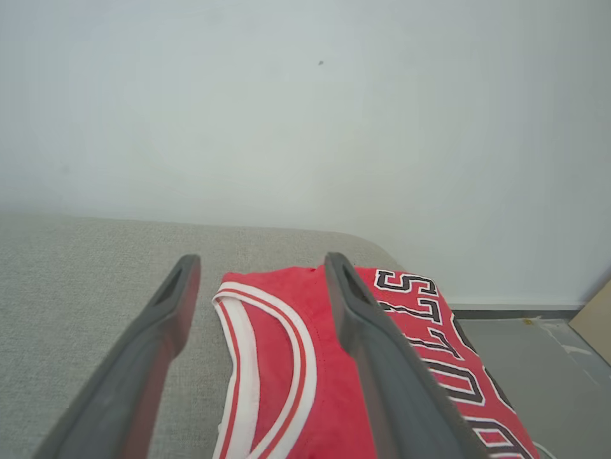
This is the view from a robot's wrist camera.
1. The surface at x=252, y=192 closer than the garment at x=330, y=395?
no
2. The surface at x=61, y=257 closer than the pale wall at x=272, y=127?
yes
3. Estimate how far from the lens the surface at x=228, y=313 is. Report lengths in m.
0.243
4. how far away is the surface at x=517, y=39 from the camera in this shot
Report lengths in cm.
52.4
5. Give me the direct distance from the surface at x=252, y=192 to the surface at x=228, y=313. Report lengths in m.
0.338
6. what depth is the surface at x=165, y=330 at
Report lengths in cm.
7.4
